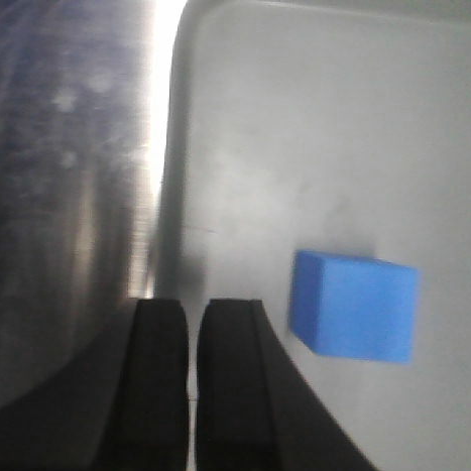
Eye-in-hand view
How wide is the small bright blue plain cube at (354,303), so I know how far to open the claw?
Somewhere near 1.7 in.

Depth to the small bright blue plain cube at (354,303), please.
Close to 6.7 in.

